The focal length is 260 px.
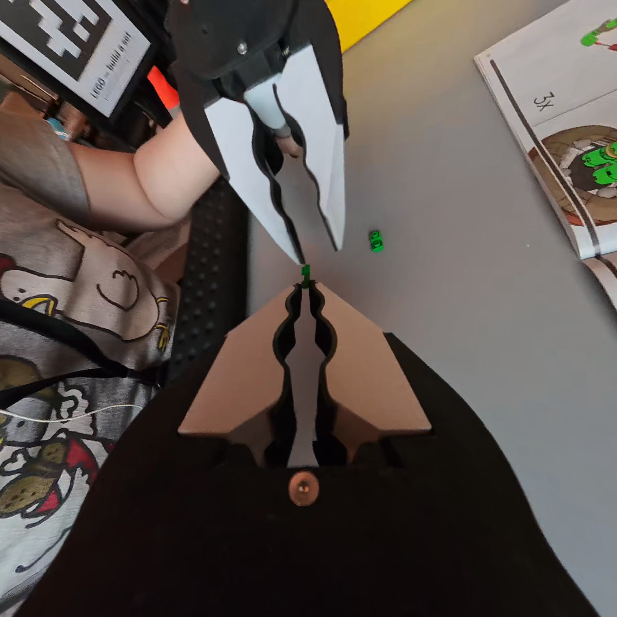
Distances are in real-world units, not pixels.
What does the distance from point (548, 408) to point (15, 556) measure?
1.110 ft

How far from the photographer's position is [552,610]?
3.7 centimetres

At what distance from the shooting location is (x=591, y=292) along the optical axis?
0.130 m

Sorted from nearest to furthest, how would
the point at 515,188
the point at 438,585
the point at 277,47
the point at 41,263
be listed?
the point at 438,585 < the point at 277,47 < the point at 515,188 < the point at 41,263

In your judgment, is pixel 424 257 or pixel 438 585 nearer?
pixel 438 585

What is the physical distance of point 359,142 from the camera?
25.4 centimetres

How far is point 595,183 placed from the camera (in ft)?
0.454

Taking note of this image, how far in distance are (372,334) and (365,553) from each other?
64mm

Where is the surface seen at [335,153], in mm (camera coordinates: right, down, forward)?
(14, -83, 140)

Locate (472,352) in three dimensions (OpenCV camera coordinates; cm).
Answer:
(9.4, 2.5, 14.8)

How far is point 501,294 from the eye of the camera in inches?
5.90

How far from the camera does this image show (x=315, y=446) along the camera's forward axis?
17.9 centimetres

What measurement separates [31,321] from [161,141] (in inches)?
9.70

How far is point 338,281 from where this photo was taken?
0.214 meters

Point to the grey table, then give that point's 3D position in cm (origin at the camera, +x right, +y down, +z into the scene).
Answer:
(451, 334), at (8.7, 1.6, 15.7)

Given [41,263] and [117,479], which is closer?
[117,479]

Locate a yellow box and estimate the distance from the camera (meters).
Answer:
(360, 20), 0.289 meters

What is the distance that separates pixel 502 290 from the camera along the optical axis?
0.493ft

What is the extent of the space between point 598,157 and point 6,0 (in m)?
0.895
